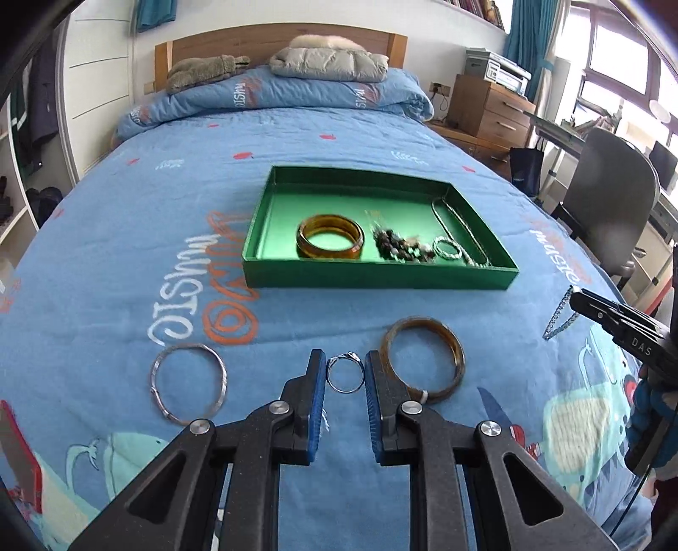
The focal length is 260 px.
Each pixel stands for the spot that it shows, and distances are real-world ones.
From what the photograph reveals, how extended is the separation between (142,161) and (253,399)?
701mm

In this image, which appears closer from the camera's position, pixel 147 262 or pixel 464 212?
pixel 147 262

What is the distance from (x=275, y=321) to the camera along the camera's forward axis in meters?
0.216

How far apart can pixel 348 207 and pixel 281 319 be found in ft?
0.661

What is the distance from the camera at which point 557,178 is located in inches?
50.97

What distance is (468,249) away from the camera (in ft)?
1.066

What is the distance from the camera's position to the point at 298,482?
0.451ft

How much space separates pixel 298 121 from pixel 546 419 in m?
0.935

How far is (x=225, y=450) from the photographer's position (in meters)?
0.058

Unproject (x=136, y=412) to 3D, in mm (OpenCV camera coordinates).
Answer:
(-168, 99, 142)

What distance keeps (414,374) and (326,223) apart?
0.642 feet

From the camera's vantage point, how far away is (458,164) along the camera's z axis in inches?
24.50

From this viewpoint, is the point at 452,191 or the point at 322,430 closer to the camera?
the point at 322,430

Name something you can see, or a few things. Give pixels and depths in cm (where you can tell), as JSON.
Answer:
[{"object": "small twisted silver bracelet", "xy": [447, 248]}, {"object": "green rectangular cardboard tray", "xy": [377, 278], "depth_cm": 24.3}, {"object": "thin silver chain", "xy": [460, 225]}, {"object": "amber translucent bangle", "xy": [329, 236]}, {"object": "plain silver hoop bangle", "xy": [189, 384]}, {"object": "small setting", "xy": [345, 375], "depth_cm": 19.2}]

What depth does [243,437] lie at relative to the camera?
0.191ft

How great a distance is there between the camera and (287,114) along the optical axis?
801mm

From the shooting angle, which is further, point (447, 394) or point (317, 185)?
point (317, 185)

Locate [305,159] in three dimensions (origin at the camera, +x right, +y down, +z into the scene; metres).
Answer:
(-0.079, -0.261, 0.476)
